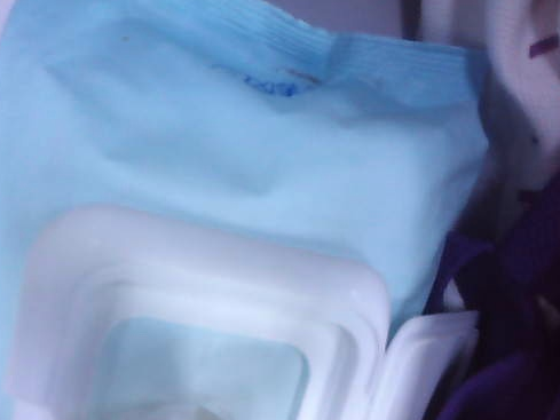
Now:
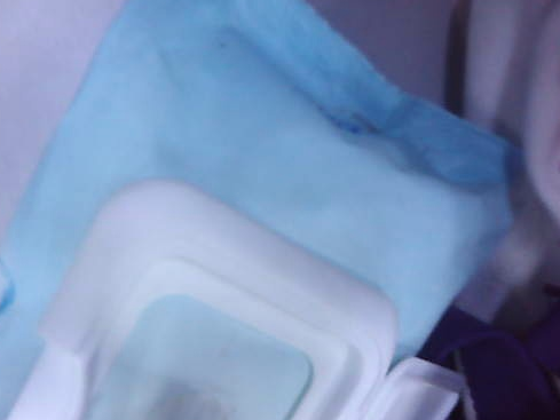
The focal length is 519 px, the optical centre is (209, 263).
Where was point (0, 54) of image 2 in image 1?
out of view
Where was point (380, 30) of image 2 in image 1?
out of view
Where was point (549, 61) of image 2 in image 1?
out of view
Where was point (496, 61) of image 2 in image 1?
out of view
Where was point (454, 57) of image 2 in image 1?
out of view
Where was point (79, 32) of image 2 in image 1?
out of view
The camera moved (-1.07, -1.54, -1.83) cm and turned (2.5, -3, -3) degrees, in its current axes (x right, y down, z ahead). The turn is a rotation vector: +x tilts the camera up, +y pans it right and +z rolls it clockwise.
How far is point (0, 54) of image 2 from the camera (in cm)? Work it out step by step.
Same point in image 1: out of view, so can't triangulate
Depth by eye ≈ 16.3 cm
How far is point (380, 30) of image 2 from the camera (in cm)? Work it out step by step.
Same point in image 1: out of view, so can't triangulate
Depth by eye ≈ 17.1 cm
